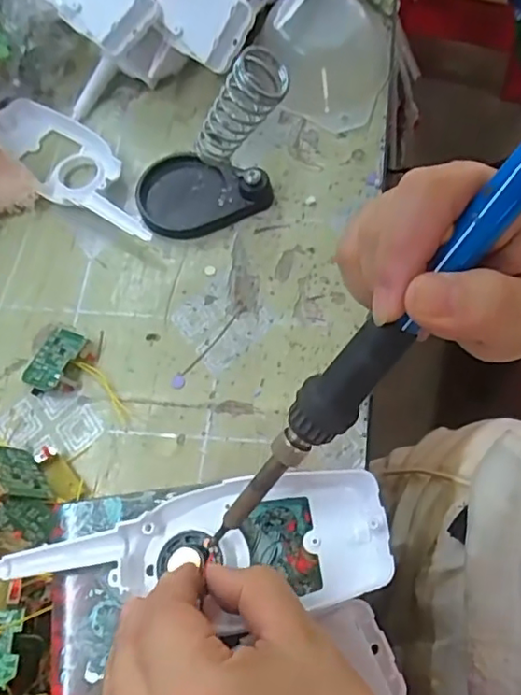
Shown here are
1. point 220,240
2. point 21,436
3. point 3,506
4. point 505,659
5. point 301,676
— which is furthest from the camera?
point 220,240

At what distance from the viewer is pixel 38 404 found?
1.297 ft

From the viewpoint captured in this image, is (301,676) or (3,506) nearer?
(301,676)

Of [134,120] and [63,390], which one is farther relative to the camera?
[134,120]

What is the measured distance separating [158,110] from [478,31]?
95.4 cm

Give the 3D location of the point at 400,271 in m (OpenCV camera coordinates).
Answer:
(0.043, -0.022, 0.177)

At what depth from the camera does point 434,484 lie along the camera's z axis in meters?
0.445

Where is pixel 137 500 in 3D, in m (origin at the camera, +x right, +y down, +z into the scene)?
(-0.054, 0.070, 0.267)

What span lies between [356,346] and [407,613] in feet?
0.967

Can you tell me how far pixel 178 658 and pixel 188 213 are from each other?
0.330m

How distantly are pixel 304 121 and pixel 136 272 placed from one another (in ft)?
0.568

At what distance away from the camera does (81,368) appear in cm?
39.9

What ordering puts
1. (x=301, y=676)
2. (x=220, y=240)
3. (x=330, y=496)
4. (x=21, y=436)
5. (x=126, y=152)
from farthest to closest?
(x=126, y=152), (x=220, y=240), (x=21, y=436), (x=330, y=496), (x=301, y=676)

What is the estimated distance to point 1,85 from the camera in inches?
18.84

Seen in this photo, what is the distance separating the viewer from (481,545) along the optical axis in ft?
1.091

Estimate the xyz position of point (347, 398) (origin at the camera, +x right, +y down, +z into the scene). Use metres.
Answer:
(0.031, 0.018, 0.199)

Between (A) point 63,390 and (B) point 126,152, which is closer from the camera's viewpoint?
(A) point 63,390

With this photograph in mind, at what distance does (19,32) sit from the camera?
0.489 m

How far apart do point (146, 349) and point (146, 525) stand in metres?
0.171

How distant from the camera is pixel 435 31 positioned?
121.2cm

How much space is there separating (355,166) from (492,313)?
0.970 ft

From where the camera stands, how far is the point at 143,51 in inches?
19.28

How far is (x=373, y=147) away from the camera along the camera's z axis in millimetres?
453
